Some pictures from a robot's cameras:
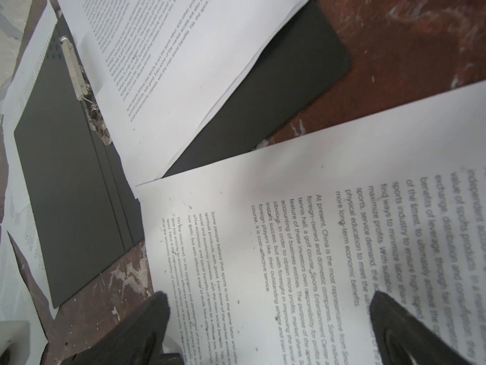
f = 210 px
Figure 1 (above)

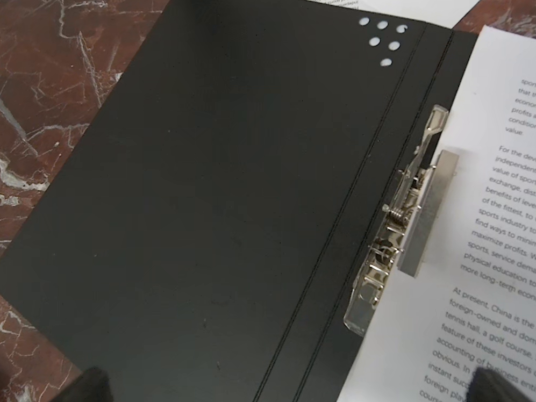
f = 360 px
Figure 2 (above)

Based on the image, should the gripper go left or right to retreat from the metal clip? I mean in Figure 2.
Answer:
Left.
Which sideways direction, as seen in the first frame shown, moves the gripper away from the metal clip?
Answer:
Right.
